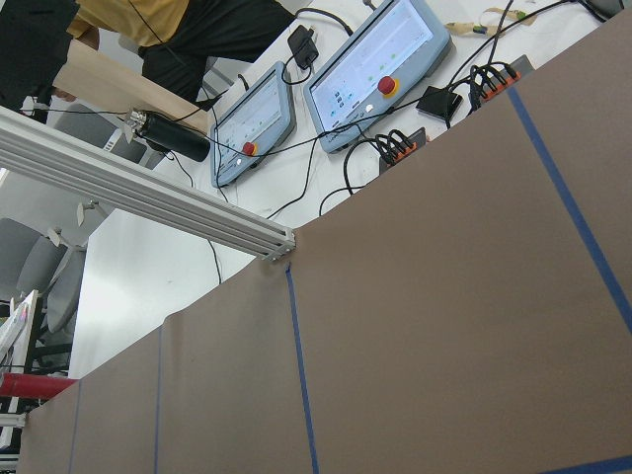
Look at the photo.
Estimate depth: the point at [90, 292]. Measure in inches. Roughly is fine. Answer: 64 in from the camera.
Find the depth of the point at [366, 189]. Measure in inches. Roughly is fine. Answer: It's 26 in away.
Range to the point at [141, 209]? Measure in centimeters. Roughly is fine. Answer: It's roughly 59 cm from the lens.
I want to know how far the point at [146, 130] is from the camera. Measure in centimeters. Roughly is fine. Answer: It's about 119 cm away.
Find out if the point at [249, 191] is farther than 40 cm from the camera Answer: Yes
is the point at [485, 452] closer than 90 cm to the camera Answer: Yes
